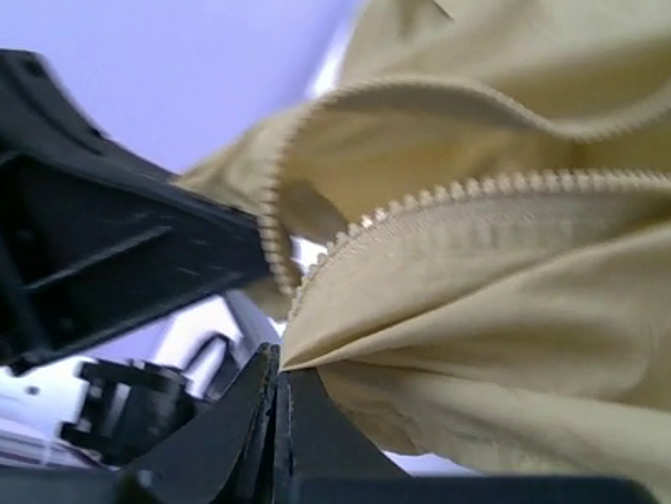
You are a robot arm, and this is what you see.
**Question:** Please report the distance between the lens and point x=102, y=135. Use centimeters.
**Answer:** It's roughly 22.1 centimeters from the lens.

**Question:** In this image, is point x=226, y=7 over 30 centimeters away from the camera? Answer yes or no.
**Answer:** yes

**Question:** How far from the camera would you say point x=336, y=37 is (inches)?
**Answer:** 30.4 inches, roughly.

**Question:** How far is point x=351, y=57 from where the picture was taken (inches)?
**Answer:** Roughly 24.9 inches.

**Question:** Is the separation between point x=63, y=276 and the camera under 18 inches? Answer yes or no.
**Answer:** yes

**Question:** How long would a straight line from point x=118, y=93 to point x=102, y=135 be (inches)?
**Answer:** approx 21.3 inches

